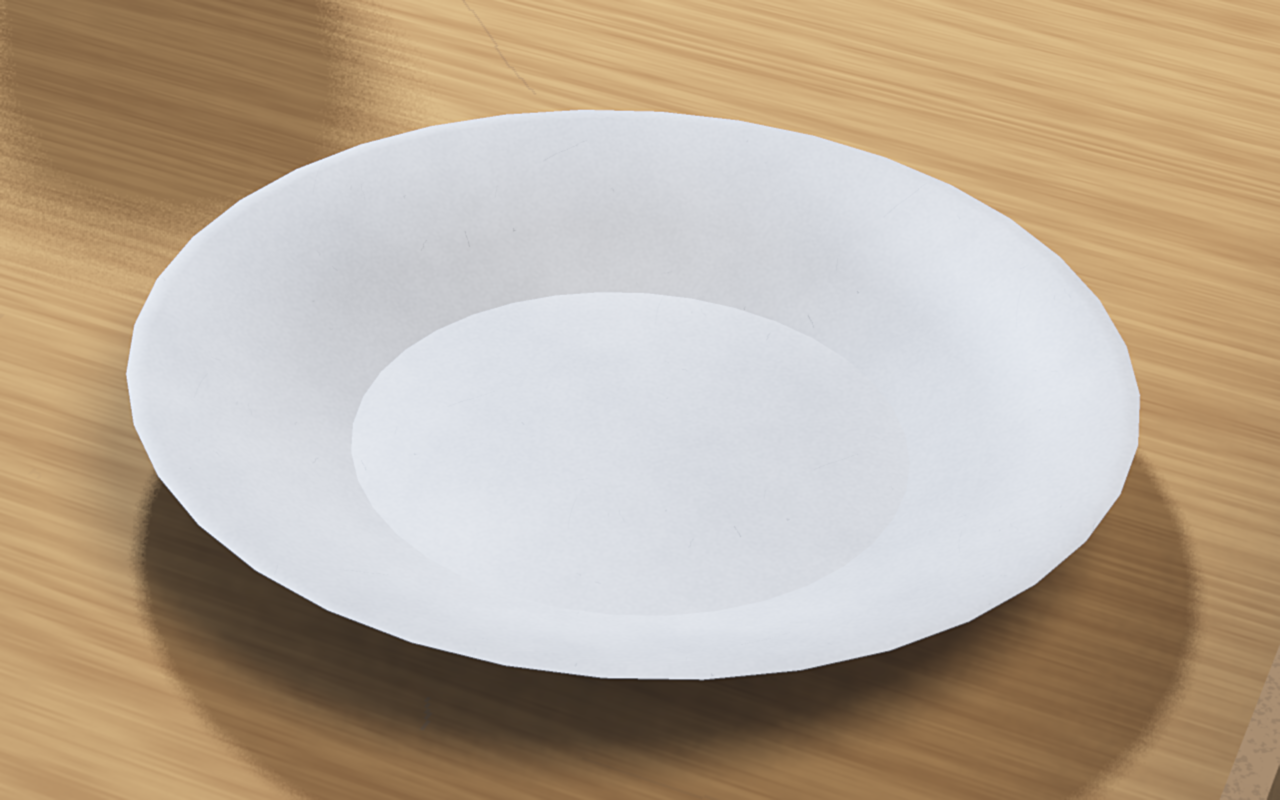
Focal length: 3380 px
Input: Figure out the depth difference between pixel x=418, y=7 and the closer pixel x=995, y=404
Use mm. Format: JSON
Output: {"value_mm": 130}
Input: Depth to the plate located at x=633, y=394, please. Use mm. Format: JSON
Output: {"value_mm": 573}
Input: Pixel x=319, y=242 closer than 1200 mm to the lens? Format: JSON
Output: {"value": true}
Input: Looking at this photo, what's the depth of pixel x=497, y=432 in mm? Format: JSON
Output: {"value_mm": 562}
Input: Tell me the distance from the camera to pixel x=917, y=587. Use mm. Format: JSON
Output: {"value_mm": 517}
Input: Let me know the depth of pixel x=392, y=413. Use mm. Format: JSON
Output: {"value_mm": 565}
Input: Report the depth value at pixel x=793, y=734. Use mm. Format: JSON
Output: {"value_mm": 508}
Input: What distance is there between the plate located at x=633, y=394 and pixel x=319, y=242 in mm? Format: JSON
Output: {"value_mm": 62}
